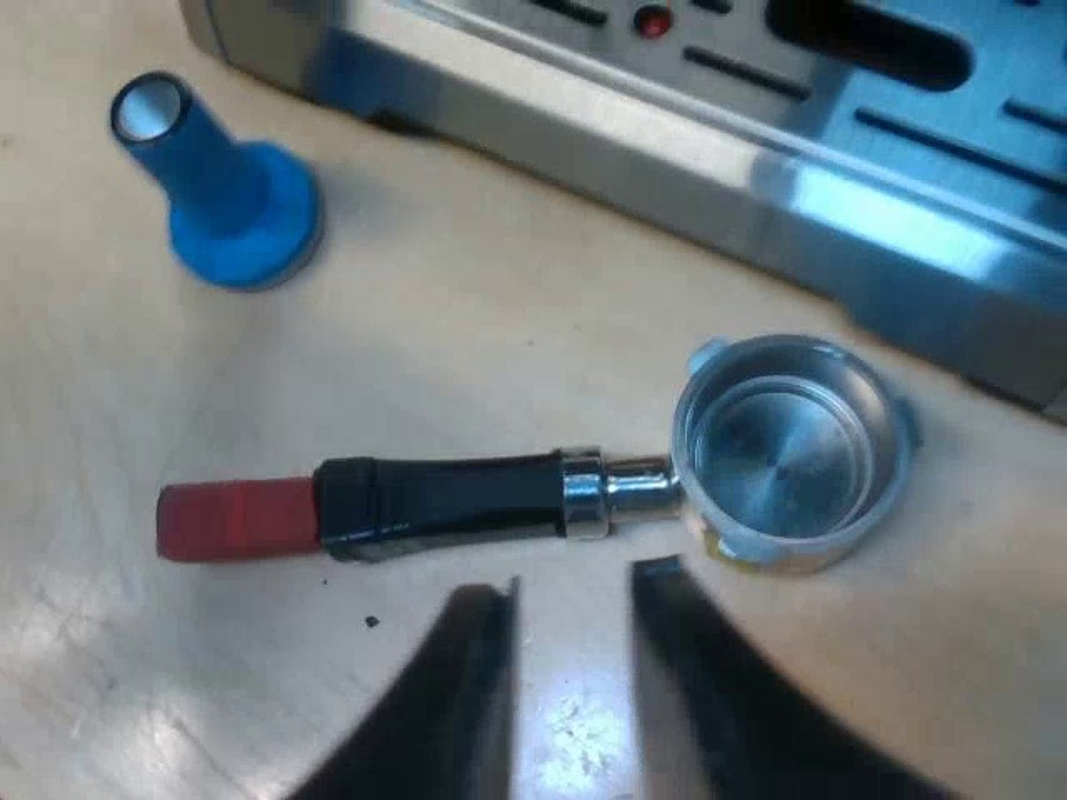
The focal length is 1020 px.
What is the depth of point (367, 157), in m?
0.35
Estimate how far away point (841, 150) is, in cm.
26.2
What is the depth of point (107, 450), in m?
0.33
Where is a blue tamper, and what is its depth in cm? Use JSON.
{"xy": [225, 184], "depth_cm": 30.6}
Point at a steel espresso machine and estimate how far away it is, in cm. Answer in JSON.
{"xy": [751, 117], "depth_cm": 26.9}
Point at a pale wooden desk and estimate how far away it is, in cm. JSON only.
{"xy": [500, 334], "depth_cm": 32.4}
